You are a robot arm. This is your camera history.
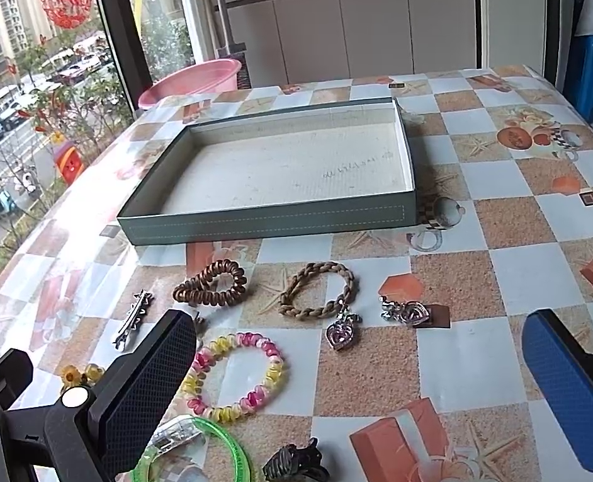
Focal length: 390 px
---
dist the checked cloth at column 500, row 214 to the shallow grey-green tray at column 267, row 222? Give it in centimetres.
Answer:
Around 20.5 cm.
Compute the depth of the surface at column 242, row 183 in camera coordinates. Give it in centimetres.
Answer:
Estimated at 42.3 cm.
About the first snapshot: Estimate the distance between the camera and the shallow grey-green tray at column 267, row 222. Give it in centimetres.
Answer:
It's about 33.7 cm away.
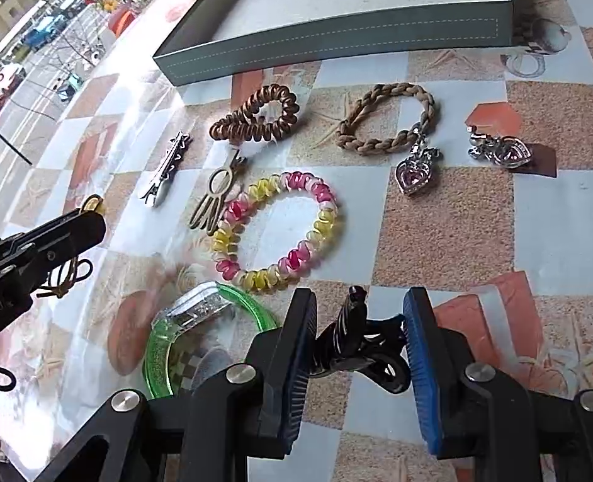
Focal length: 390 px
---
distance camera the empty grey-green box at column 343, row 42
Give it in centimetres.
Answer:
The empty grey-green box at column 343, row 42 sits about 24.0 cm away.
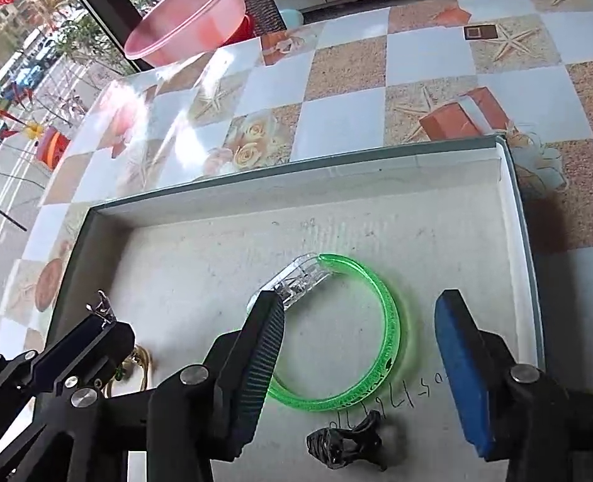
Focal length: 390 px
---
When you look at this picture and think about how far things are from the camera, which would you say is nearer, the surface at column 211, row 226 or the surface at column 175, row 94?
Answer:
The surface at column 211, row 226 sits closer.
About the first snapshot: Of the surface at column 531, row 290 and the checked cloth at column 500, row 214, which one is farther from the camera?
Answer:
the checked cloth at column 500, row 214
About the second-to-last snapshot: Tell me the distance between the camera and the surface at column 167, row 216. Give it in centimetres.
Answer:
24.7 cm.
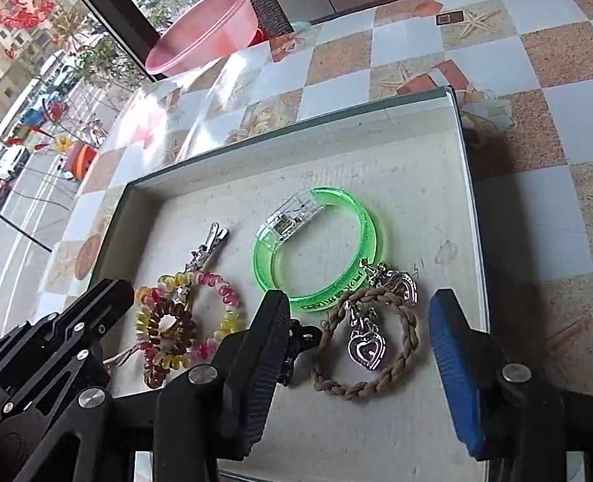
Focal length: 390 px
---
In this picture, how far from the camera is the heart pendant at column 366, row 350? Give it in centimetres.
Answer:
The camera is 18.2 cm from the heart pendant at column 366, row 350.
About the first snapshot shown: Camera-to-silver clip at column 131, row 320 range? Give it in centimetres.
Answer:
Looks like 29.9 cm.
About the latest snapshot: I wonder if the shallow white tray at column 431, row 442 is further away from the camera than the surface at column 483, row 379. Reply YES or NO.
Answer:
YES
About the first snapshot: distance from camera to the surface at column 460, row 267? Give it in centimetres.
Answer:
Somewhere near 27.4 cm.
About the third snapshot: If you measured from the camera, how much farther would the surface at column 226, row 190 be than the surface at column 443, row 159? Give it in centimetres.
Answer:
Something like 5.4 cm.
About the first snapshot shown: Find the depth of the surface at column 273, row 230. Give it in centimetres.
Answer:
Somewhere near 34.3 cm.
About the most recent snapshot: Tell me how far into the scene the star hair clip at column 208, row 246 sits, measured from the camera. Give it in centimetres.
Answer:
27.0 cm from the camera.
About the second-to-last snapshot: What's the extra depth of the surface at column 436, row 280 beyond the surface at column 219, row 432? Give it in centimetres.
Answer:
Depth difference is 10.0 cm.
